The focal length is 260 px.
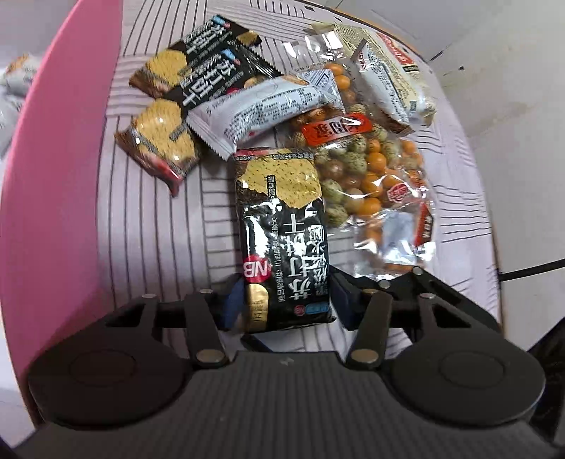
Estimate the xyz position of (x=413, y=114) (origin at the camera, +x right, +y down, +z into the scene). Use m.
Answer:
(0.152, -0.125, 0.270)

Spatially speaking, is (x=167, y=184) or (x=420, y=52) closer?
(x=167, y=184)

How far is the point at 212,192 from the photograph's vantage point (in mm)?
173

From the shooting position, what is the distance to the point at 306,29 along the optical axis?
11.18 inches

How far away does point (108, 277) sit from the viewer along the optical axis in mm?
129

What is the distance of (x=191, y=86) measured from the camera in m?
0.163

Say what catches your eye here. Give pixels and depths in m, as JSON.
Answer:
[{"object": "black cracker packet", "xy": [283, 240], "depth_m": 0.150}, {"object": "counter", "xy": [159, 226], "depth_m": 0.153}]

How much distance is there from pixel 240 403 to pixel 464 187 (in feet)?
1.402

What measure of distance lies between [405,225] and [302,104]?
13.4 centimetres

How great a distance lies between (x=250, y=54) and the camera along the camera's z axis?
0.186 metres

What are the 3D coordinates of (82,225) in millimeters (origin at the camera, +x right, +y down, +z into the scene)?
(-98, 3, 99)

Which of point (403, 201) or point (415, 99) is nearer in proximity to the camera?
point (403, 201)

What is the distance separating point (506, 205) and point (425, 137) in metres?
1.325

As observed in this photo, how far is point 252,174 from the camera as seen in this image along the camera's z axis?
152 millimetres

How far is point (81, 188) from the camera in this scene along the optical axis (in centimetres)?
9.9

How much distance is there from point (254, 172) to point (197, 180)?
4.6 cm

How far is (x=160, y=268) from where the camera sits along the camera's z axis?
0.480 feet

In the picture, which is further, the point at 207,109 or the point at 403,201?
the point at 403,201
